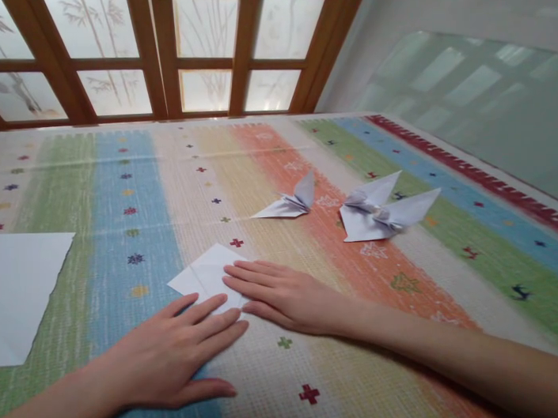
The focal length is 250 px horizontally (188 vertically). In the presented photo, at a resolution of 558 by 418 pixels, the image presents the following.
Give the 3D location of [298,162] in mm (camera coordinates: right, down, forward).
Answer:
(33, -131, 583)

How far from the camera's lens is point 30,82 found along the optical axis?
1340mm

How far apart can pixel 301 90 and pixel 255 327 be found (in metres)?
2.390

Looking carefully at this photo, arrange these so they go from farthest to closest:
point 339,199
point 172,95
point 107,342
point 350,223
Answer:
point 172,95, point 339,199, point 350,223, point 107,342

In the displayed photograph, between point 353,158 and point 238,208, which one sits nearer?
point 238,208

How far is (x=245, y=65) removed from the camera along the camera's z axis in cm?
179.2

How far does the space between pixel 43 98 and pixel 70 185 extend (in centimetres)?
182.6

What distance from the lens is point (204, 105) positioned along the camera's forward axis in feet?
6.376

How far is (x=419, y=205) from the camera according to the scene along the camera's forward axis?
42.6 centimetres

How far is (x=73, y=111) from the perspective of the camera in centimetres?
155.0

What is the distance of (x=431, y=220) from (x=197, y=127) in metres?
0.578

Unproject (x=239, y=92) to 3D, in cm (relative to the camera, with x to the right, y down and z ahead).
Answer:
(-32.5, -114.3, 196.4)

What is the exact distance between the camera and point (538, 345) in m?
0.346

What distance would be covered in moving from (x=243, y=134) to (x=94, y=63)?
1.580 metres

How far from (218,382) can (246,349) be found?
52 mm

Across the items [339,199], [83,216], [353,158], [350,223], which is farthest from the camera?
[353,158]

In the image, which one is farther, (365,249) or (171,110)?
(171,110)

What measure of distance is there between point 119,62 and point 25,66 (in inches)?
21.15

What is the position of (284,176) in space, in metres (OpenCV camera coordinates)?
(0.004, -0.085, 0.525)

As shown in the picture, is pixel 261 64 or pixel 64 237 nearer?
pixel 64 237

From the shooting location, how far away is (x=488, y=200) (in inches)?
23.56

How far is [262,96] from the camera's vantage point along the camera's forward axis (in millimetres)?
2093

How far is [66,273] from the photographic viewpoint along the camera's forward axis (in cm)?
25.4
